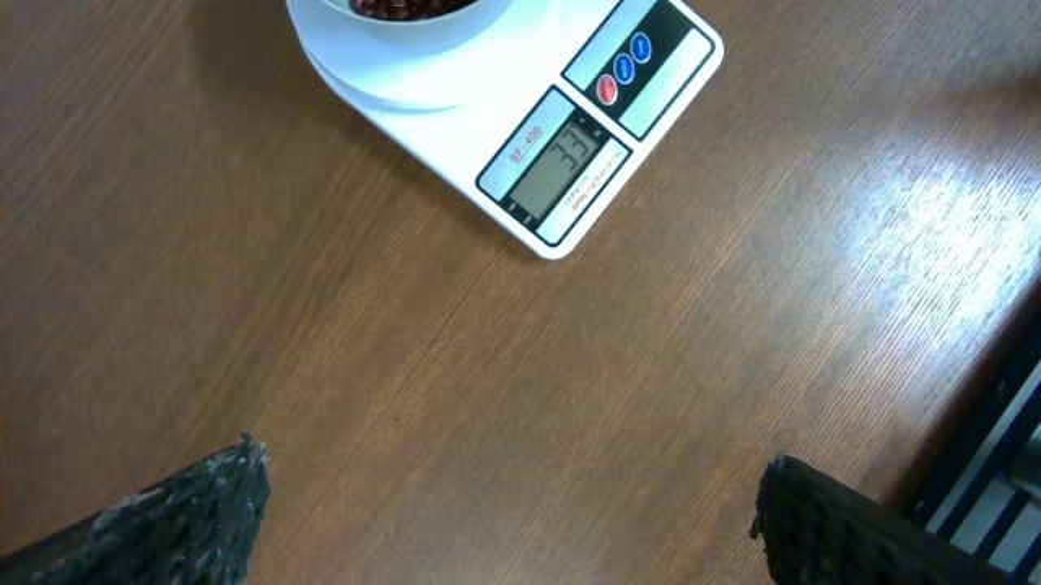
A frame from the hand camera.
1. Would a 50 mm slot accommodate the display @ x=558, y=164 widthwise? Return a boolean.
true
2. Guess how far the blue MODE button @ x=641, y=47 is from the lens. Tell me briefly.
280 mm, roughly.
3. Tell me the distance from the camera to the scale @ x=532, y=108. Tell me briefly.
It's roughly 278 mm from the lens.
4. What distance separates the display @ x=558, y=164 from the scale @ x=532, y=108? Tell me briefly.
Roughly 33 mm in a straight line.
